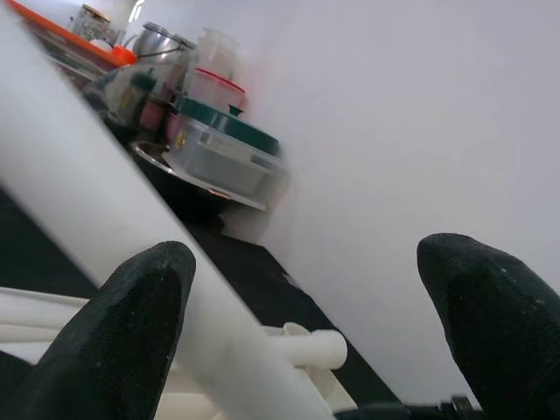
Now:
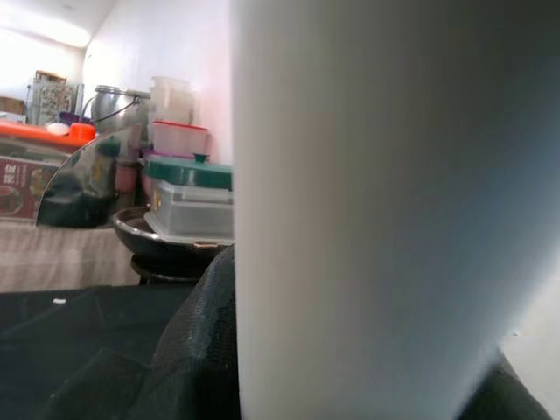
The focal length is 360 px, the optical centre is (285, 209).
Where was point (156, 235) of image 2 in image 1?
[171, 171]
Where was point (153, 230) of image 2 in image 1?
[170, 166]
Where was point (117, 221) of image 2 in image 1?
[136, 148]
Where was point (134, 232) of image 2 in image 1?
[151, 161]
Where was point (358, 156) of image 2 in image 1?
out of view
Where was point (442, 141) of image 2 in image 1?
out of view
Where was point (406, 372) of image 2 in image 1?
out of view
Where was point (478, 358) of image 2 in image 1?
out of view
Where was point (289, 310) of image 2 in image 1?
out of view
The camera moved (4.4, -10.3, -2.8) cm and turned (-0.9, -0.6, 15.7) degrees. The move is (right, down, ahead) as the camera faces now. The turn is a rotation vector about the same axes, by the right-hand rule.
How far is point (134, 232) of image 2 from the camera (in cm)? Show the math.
Match in image 1: (151, 161)
Lens distortion: small
With the camera's turn undone = (151, 161) rotated by (0.9, 0.6, -15.7) degrees = (146, 193)
Disparity in y = 193 - 232 = -39 px
Pixels from centre = 193 - 209 = -16 px
Depth = (focal length * move down - pixels from centre * move ahead) / disparity = (360 * (-10.3) - (-16) * (-2.8)) / (-39) = (-3708 - 44.8) / (-39) = -3752.8 / (-39) = 96.2 cm
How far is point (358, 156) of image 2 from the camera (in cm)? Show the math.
Match in image 1: out of view, so can't triangulate
Depth by eye ~ 5.3 cm
